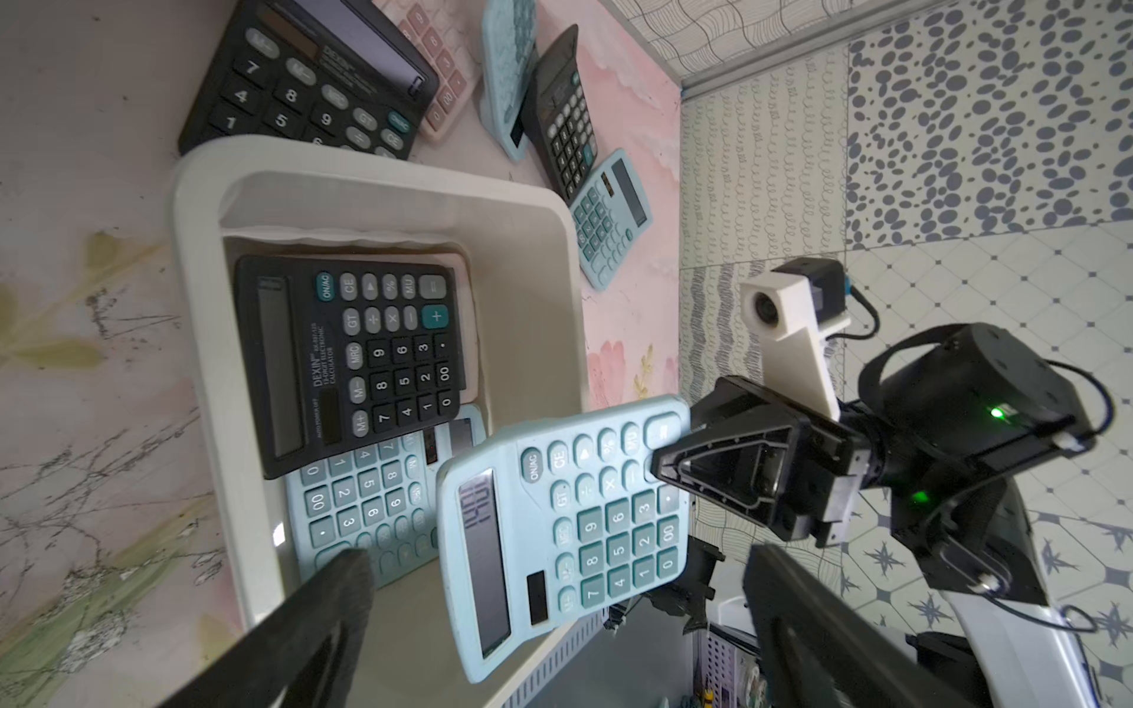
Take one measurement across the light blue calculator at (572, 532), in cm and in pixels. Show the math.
Physical size ≈ 11.1 cm
Edge pixels: (550, 420), (588, 613)
Apparent size = √((588 − 550)² + (613 − 420)²) = 197 px
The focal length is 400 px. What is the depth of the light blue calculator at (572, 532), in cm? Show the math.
Depth = focal length × physical size ÷ apparent size = 400 × 11.1 ÷ 197 = 22.5 cm
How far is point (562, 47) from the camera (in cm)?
41.5
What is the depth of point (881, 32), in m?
0.627
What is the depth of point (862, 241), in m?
0.651
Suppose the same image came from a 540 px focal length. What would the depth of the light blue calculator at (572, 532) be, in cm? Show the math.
Depth = focal length × physical size ÷ apparent size = 540 × 11.1 ÷ 197 = 30.4 cm
